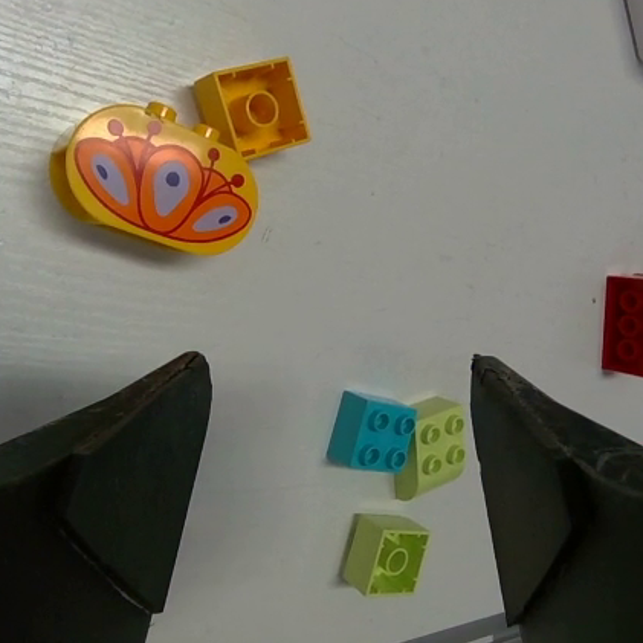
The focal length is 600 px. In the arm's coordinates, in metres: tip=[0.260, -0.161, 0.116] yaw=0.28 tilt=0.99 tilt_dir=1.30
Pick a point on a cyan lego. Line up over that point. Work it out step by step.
Cyan lego: at (371, 432)
Spot straight below the gripper: (180, 324)
Gap right in the image ≈ 0.079 m
Gap up in the image ≈ -0.054 m
Image right, in the arm's axes = (cos(yaw), sin(yaw)) = (cos(0.28), sin(0.28)) = (0.961, 0.276)
Image up, in the arm's axes = (-sin(yaw), cos(yaw)) = (-0.276, 0.961)
Move = gap right × image right + gap up × image up = 0.079 × (0.961, 0.276) + (-0.054) × (-0.276, 0.961) = (0.091, -0.030) m
New position = tip + move = (0.260, -0.161) + (0.091, -0.030) = (0.351, -0.191) m
Length of the move = √(0.091² + (-0.030)²) = 0.096 m
Already lined up (within 0.02 m)? 0.096 ≥ 0.02, so no
